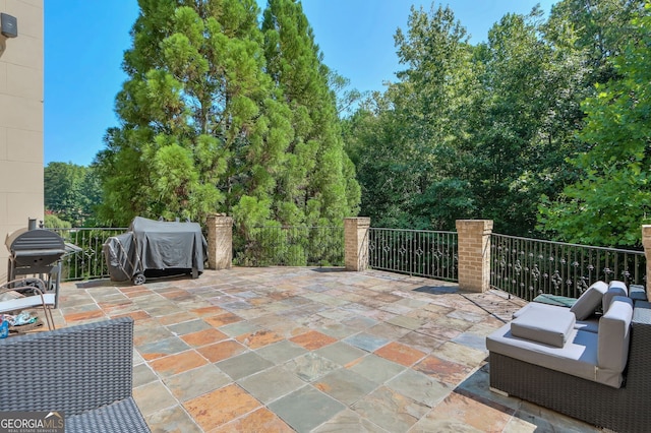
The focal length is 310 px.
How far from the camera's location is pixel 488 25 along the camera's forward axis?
15.2 metres

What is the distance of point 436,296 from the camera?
4840 mm

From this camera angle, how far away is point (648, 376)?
1.76 metres

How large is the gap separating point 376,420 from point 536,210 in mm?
10380

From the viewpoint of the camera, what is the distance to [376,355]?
2.86 meters

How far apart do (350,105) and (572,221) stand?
13.4m

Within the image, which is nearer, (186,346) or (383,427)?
(383,427)

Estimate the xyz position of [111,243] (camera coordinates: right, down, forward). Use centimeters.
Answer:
(-358, 45, 523)

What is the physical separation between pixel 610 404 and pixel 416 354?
1.33m

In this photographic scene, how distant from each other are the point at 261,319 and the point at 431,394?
7.15 ft

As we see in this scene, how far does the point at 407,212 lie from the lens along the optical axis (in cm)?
1291

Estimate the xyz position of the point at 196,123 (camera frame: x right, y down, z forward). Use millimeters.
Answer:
(-3485, -2520, 8477)

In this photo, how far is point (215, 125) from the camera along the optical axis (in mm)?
8648

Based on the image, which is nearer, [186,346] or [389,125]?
[186,346]

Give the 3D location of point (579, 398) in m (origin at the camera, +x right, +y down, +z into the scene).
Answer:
(1.59, 1.14, 1.96)

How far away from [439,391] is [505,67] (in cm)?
1271

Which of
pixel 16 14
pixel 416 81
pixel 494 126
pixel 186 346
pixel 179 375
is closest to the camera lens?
pixel 179 375

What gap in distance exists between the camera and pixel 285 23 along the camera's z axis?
1035 centimetres

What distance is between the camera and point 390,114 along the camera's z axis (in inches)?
569

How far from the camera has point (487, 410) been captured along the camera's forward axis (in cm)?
207

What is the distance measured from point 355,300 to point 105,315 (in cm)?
327

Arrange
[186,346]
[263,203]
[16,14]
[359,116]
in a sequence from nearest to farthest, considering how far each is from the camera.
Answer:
1. [186,346]
2. [16,14]
3. [263,203]
4. [359,116]

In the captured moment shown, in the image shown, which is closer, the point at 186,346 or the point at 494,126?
the point at 186,346
